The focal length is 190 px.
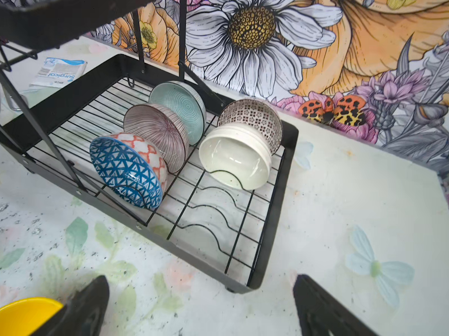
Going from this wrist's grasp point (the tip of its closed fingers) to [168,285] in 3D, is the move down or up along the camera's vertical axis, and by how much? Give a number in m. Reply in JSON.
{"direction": "down", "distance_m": 0.096}

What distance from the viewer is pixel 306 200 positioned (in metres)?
0.37

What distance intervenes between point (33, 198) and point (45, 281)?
126 millimetres

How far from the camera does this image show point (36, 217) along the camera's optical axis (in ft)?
0.81

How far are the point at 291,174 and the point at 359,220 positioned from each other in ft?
0.45

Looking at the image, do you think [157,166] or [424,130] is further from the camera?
[424,130]

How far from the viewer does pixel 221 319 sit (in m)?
0.24

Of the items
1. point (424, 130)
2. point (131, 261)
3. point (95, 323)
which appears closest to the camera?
point (95, 323)

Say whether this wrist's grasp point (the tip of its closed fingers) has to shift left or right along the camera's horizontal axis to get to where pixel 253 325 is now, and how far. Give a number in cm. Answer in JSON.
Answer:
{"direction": "right", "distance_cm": 5.0}

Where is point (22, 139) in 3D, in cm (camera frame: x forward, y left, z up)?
(26.5, 32.1, 4.4)

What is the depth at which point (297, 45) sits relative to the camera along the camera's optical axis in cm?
44.4

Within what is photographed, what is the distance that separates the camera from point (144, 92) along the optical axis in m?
0.44

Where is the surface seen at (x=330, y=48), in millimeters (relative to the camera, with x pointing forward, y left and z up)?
(432, -214, 230)

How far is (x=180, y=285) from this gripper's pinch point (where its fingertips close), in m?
0.19

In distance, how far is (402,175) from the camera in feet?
1.53

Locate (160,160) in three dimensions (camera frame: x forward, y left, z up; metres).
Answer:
(0.235, 0.084, 0.008)

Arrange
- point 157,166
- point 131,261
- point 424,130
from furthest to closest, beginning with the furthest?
point 424,130 → point 131,261 → point 157,166

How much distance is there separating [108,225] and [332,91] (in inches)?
21.34

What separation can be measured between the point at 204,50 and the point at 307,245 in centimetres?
48.5

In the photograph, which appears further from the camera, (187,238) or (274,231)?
(187,238)

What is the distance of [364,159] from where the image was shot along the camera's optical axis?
18.63 inches

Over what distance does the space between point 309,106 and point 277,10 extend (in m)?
0.22

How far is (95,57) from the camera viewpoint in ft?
1.59

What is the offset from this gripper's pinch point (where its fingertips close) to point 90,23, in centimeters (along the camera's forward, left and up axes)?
(2.2, 7.2, 14.1)

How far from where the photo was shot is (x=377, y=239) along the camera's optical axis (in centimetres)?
36.0

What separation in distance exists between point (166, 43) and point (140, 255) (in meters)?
0.52

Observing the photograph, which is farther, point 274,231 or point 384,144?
point 384,144
